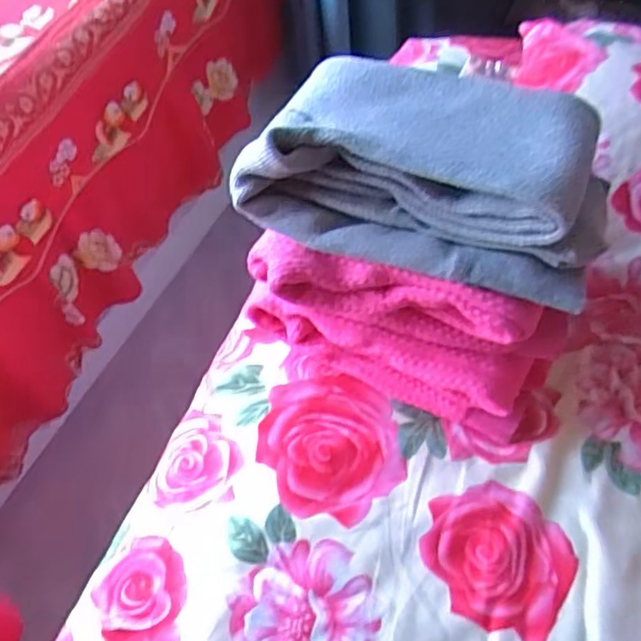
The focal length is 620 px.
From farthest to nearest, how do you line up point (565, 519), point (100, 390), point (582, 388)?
1. point (100, 390)
2. point (582, 388)
3. point (565, 519)

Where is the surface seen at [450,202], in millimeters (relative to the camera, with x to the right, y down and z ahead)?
(87, -79, 417)

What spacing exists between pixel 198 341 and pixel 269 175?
78.3cm

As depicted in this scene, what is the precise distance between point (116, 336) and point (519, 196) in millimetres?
916

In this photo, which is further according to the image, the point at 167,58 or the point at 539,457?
the point at 167,58

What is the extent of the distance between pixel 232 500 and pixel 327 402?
116 mm

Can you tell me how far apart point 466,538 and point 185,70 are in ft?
3.002

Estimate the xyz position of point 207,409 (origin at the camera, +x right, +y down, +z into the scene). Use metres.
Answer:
(-0.106, 0.083, 0.579)

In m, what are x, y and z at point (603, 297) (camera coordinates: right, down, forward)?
(0.262, -0.021, 0.573)

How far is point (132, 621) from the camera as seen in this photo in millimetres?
477

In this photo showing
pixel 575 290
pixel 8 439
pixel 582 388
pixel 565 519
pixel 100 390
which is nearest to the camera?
pixel 575 290

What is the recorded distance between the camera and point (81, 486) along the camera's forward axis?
1.019 meters

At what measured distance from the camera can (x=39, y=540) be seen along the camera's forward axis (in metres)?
0.962

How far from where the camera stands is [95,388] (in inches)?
43.32

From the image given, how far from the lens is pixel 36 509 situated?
99.2cm

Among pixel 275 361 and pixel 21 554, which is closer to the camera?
pixel 275 361

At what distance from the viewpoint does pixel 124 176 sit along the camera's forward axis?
1.017 meters

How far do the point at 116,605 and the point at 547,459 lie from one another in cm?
36.7

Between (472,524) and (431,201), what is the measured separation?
256 mm

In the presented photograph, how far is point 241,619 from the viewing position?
46.0cm

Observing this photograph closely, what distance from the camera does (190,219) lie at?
118.0 cm

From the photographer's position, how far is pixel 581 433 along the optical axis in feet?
1.737

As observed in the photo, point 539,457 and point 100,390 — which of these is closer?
point 539,457
